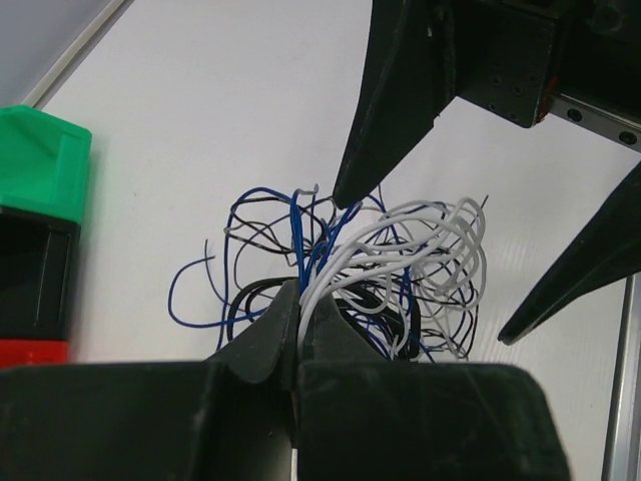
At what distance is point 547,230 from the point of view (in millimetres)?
388

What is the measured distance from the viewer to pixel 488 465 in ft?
0.09

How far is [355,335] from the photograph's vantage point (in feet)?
0.30

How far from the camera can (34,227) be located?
14.85 inches

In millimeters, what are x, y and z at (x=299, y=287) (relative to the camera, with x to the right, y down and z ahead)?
(-8, 14, 132)

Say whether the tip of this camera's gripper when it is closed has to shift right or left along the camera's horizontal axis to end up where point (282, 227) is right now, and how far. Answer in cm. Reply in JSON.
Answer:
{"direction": "left", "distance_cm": 3.6}

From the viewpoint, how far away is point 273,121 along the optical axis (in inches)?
18.44

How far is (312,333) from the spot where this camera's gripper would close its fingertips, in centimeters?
5.8

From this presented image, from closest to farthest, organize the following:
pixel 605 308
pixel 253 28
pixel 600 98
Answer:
pixel 600 98 < pixel 605 308 < pixel 253 28

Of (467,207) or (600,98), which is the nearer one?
(600,98)

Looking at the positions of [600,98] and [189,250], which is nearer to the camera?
[600,98]

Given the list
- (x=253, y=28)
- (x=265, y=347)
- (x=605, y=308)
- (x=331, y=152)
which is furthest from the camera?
(x=253, y=28)

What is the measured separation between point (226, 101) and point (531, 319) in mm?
458

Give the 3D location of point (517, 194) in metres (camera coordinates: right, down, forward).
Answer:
(0.202, -0.053, 0.406)

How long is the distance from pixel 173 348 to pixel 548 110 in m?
0.35

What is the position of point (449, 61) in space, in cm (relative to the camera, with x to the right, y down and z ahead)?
(5.3, -7.8, 16.4)

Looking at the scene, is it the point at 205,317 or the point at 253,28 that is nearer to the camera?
the point at 205,317

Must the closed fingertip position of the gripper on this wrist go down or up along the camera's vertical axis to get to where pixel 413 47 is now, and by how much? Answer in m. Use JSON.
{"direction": "up", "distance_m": 0.088}

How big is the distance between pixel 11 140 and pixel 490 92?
0.49 m

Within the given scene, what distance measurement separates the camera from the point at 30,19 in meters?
0.50

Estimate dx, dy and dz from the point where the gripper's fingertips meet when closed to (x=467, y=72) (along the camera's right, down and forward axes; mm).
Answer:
(68, -91, 18)

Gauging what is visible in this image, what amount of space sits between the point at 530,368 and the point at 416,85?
289 millimetres

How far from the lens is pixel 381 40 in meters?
0.14

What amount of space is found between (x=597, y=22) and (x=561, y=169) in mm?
342

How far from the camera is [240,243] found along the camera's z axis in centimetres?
40.7

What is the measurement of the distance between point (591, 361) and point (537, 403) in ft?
1.26

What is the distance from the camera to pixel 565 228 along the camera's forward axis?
387mm
